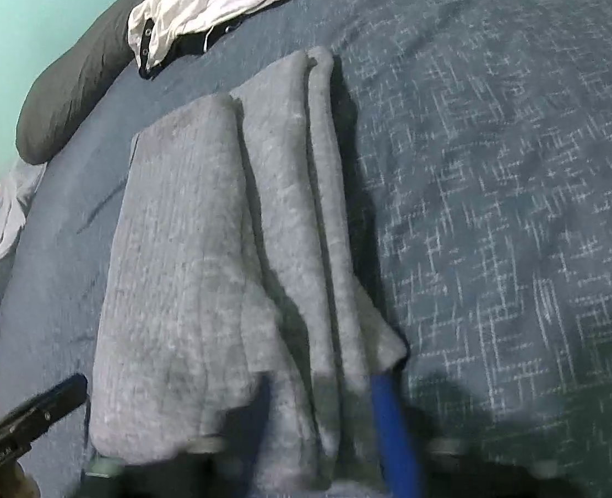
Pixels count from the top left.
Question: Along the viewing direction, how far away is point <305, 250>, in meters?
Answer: Depth: 0.168 meters.

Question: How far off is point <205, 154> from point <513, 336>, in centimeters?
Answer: Approximately 22.9 centimeters.

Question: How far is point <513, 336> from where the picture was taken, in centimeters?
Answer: Point <513, 336> sits about 12.1 centimeters away.

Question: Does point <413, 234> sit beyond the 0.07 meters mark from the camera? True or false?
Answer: true

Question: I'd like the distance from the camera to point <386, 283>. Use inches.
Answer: About 6.7 inches.

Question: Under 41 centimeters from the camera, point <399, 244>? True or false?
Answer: true

